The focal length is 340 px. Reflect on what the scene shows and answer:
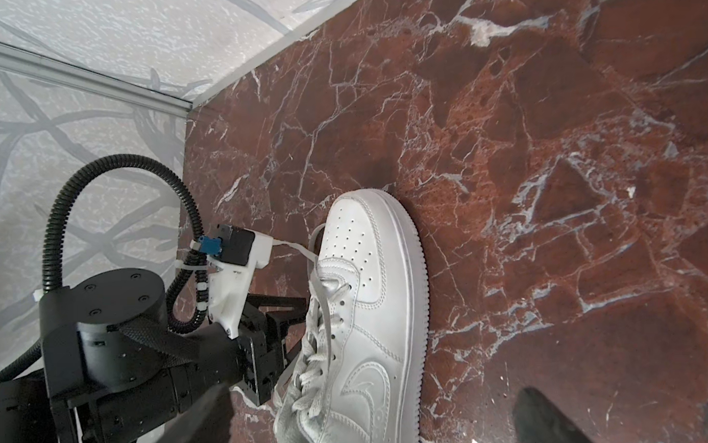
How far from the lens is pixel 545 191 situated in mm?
246

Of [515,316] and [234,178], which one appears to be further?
[234,178]

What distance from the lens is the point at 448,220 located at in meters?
0.300

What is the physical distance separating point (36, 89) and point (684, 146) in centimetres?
91.2

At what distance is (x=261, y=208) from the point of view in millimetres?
521

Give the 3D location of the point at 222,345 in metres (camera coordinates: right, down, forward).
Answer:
(-0.114, 0.101, 0.312)

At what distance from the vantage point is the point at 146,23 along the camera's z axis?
1.760ft

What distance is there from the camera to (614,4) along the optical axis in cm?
22.0

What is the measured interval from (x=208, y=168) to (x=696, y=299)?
683 millimetres

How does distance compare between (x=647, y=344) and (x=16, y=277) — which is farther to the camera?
(x=16, y=277)

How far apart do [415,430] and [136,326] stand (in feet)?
0.763

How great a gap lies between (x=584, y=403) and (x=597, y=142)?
16.1 cm

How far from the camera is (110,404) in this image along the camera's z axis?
257 mm

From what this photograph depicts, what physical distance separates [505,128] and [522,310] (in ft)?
0.435

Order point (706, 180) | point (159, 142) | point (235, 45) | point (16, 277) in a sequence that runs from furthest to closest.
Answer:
point (159, 142) → point (16, 277) → point (235, 45) → point (706, 180)

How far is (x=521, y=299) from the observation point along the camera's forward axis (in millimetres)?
255

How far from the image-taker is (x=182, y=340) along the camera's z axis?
0.263 metres

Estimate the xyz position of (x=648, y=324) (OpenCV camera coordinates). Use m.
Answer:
(0.177, 0.057, 0.203)

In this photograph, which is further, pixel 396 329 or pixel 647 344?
pixel 396 329

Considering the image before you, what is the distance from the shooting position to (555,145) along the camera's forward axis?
24.3 cm

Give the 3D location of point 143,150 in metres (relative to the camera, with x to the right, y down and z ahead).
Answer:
(-0.455, -0.144, 0.761)

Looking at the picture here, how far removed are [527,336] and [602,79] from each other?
0.577ft

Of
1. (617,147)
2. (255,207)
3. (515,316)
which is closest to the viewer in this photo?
(617,147)
